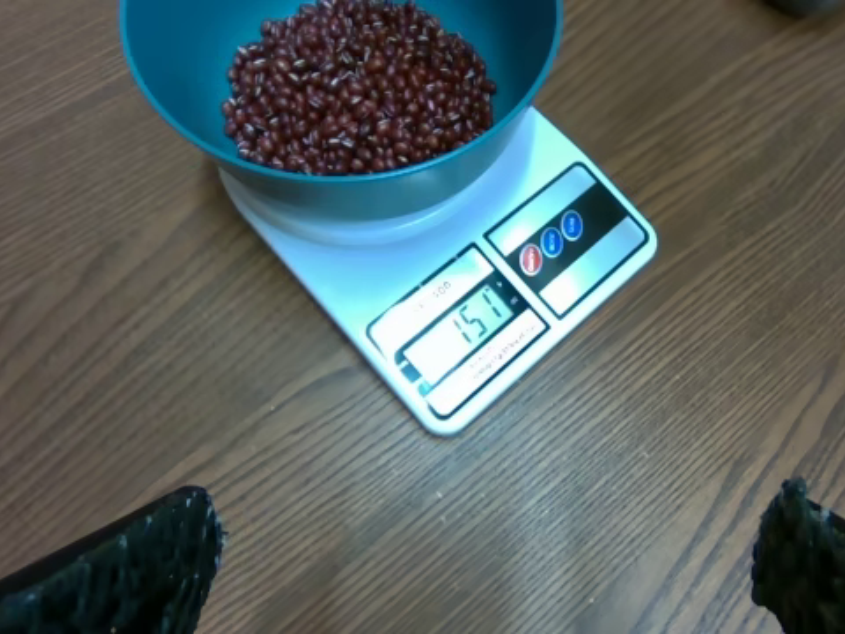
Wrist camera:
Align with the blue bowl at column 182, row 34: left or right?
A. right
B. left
B
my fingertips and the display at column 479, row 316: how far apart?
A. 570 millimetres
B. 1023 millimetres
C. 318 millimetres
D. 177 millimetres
D
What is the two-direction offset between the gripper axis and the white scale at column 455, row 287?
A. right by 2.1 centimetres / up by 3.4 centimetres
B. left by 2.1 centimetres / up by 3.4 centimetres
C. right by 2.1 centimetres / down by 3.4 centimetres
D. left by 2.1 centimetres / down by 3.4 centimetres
D
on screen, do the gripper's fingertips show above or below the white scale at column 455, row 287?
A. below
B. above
A
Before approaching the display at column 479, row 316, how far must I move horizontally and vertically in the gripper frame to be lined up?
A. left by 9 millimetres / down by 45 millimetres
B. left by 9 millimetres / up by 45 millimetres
A
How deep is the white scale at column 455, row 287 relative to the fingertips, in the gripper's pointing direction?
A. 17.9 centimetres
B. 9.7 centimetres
A
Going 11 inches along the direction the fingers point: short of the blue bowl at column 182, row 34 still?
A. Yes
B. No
B
